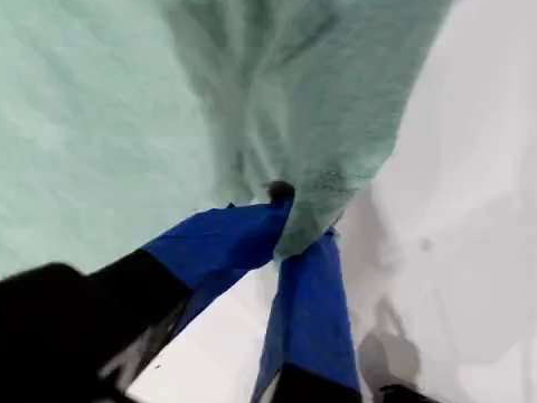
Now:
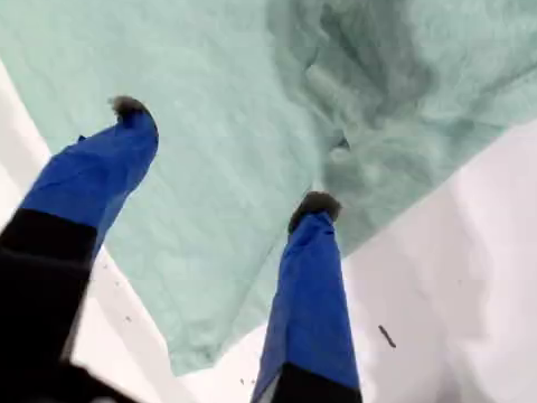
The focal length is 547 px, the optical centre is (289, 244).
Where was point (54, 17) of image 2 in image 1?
out of view
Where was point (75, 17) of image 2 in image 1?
out of view
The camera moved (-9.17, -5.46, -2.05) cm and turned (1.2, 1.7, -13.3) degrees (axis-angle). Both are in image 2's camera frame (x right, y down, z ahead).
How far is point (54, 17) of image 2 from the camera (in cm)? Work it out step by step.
Match in image 1: out of view, so can't triangulate
Depth by eye ≈ 30.8 cm
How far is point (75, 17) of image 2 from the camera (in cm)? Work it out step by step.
Match in image 1: out of view, so can't triangulate
Depth by eye ≈ 30.3 cm
